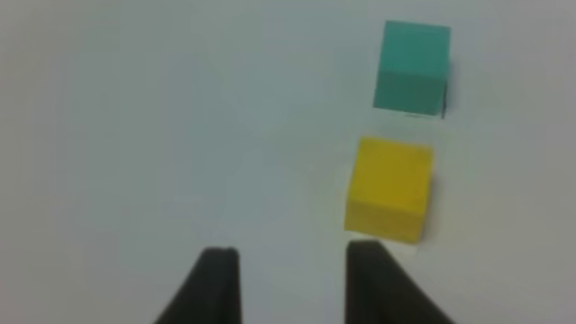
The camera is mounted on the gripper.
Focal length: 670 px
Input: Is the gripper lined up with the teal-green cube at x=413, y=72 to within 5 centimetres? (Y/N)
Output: N
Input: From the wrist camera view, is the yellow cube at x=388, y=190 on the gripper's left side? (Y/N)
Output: N
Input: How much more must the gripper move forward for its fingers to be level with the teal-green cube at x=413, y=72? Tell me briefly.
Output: 27.5 centimetres more.
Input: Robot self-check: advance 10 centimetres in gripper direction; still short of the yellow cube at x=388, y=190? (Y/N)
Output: Y
